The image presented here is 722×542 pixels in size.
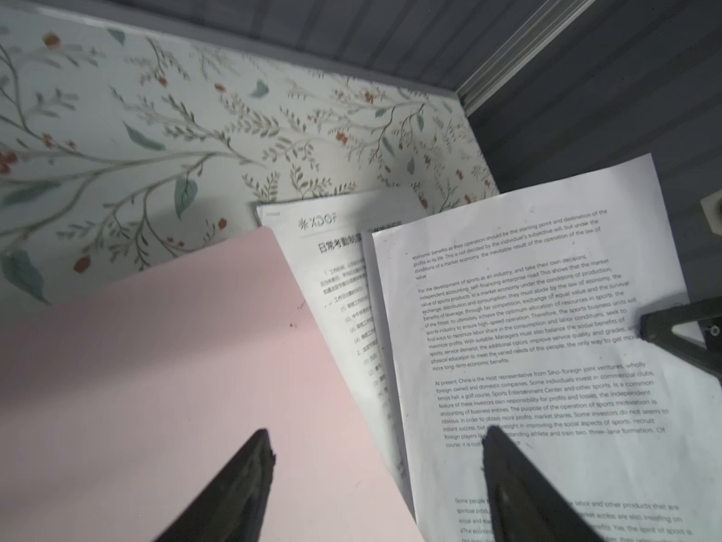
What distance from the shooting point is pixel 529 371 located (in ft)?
0.718

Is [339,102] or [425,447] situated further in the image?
[339,102]

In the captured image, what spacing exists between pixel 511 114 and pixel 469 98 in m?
0.089

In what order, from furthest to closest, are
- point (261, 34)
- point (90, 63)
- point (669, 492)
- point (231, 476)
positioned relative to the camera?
point (261, 34), point (90, 63), point (669, 492), point (231, 476)

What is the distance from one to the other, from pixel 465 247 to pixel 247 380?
18.4 cm

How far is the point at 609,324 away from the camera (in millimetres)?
200

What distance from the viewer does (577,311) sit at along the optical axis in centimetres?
21.0

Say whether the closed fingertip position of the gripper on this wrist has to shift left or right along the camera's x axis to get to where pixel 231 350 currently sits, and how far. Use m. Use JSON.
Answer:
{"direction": "left", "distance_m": 0.080}

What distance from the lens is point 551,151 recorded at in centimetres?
51.8

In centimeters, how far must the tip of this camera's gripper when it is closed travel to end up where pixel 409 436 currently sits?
18.1

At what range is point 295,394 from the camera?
0.194 metres

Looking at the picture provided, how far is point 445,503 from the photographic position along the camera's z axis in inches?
9.23

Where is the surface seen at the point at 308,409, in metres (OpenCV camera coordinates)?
(-0.033, 0.082, 0.196)

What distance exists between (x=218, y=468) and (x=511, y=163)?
0.622 meters

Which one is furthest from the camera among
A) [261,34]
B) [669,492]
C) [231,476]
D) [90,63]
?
[261,34]

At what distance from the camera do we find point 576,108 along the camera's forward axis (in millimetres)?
477

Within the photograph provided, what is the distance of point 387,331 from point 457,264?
9.3 centimetres

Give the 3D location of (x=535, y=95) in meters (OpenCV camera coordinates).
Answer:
(0.309, -0.290, 0.519)

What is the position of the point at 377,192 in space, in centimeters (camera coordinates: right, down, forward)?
(2.1, -8.4, 35.0)

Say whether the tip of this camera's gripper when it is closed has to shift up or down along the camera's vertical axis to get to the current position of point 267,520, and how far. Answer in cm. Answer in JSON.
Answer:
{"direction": "down", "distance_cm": 8.1}

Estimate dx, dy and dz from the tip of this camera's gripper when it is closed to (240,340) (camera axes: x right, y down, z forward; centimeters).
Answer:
(-7.5, -1.2, 9.2)

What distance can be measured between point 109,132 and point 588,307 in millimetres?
353

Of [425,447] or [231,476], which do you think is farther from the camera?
[425,447]

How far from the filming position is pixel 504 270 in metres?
0.233

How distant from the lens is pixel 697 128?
38.2cm

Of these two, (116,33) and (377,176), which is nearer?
(116,33)

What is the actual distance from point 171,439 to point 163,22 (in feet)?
1.054
